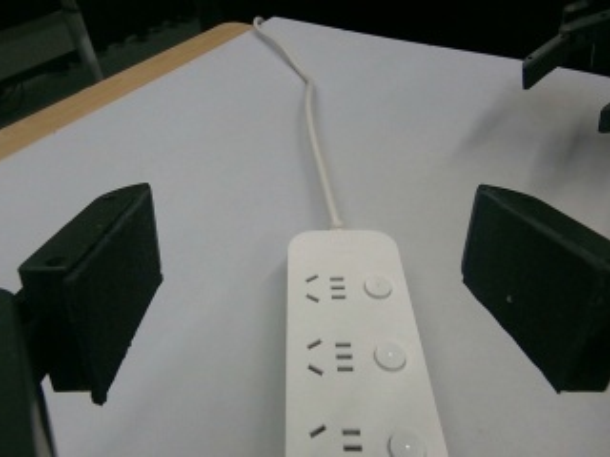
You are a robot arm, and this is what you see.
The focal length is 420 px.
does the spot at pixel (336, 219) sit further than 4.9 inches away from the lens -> yep
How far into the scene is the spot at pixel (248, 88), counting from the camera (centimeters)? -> approx. 49.3 centimeters
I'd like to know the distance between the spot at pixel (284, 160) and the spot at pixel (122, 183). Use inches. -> approx. 5.8 inches
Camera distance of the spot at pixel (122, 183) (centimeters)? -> approx. 35.8 centimeters
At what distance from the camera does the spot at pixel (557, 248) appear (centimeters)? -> approx. 8.0 centimeters
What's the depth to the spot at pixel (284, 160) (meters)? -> approx. 0.380 meters
